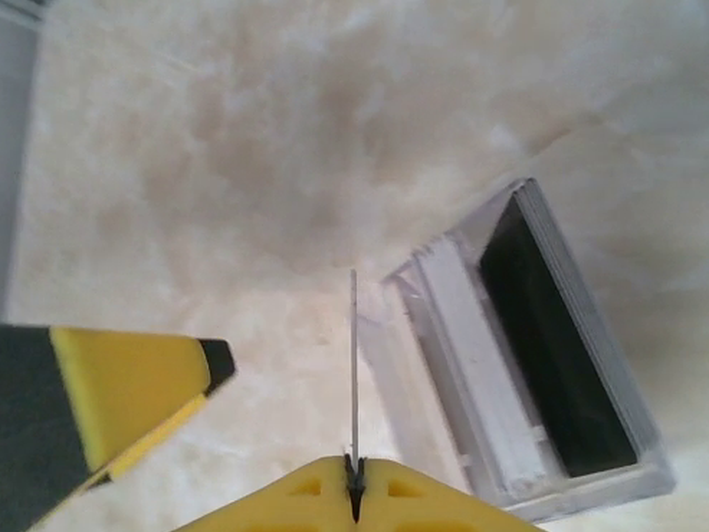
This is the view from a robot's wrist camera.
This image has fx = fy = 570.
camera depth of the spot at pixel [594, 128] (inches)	9
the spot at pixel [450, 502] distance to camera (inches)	3
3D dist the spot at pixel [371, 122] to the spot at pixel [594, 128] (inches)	5
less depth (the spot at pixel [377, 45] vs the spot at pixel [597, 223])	spot at pixel [597, 223]
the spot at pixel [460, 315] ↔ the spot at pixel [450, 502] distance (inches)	5
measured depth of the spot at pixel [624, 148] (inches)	9
